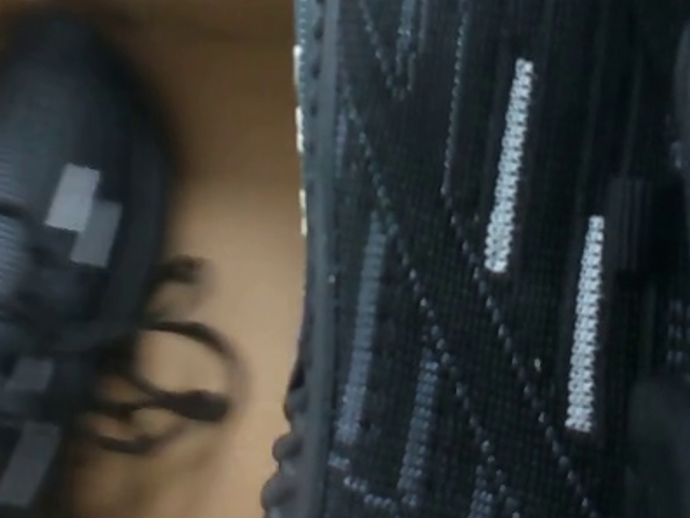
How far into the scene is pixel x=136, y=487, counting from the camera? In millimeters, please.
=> 361
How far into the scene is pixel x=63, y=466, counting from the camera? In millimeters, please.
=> 328
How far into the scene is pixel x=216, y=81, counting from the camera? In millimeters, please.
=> 408
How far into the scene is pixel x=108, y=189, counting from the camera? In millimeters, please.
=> 356
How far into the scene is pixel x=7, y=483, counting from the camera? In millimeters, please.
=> 300
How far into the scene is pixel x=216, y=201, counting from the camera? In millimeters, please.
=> 391
